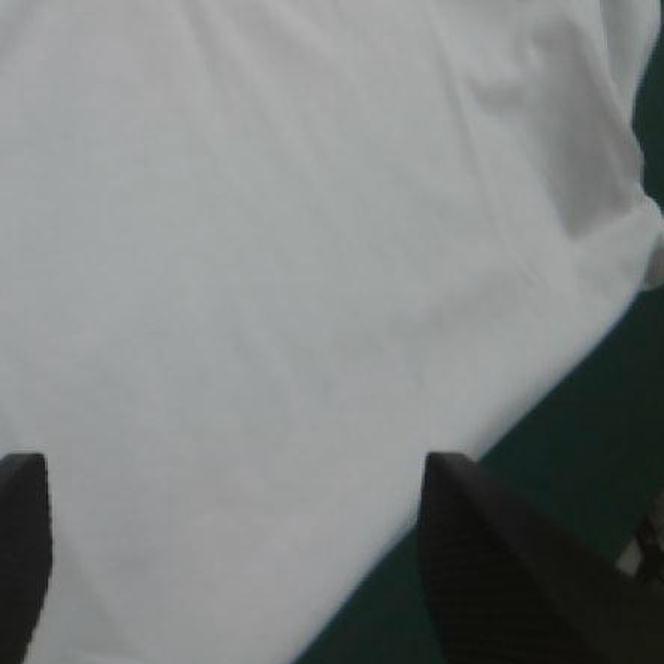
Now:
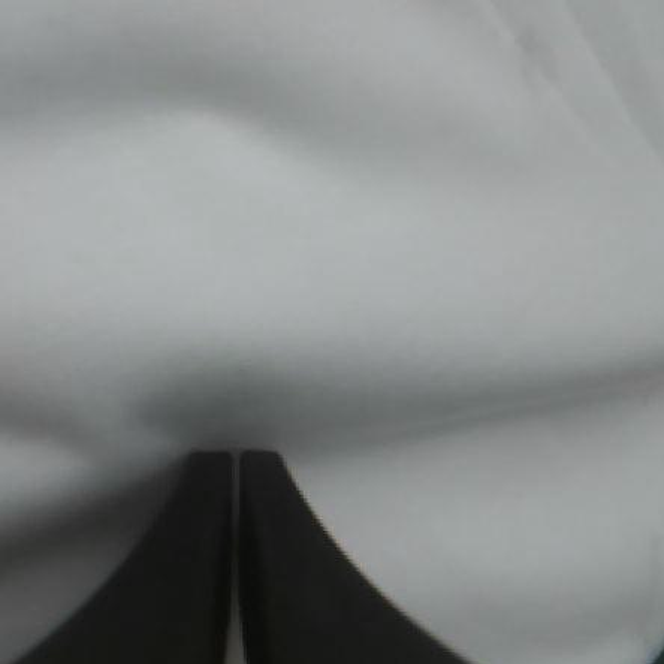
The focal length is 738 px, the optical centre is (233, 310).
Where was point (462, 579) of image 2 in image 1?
[203, 28]
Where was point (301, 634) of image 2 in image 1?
on the gripper
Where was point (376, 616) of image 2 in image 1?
on the gripper
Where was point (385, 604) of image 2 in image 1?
on the gripper
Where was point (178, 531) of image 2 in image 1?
on the gripper
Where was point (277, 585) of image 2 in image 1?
on the gripper
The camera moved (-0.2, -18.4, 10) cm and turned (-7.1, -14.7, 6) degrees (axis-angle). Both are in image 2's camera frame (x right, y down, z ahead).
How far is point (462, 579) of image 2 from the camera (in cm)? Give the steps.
Same point in image 1: (203, 28)
Lens distortion: small
Corrected for the turn = (203, 28) rotated by (7.1, 14.7, -6) degrees = (361, -94)
Parallax in y = -94 − 579 = -673 px
Pixels from centre = -94 − 310 = -404 px
Depth = (focal length × move down − pixels from centre × move ahead) / parallax = (738 × (-18.4) − (-404) × 10) / (-673) = (-13579.2 − (-4040)) / (-673) = -9539.2 / (-673) = 14.2 cm
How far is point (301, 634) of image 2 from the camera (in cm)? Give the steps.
Same point in image 1: it moves with the camera, so can't triangulate
Depth by eye ≈ 6.9 cm
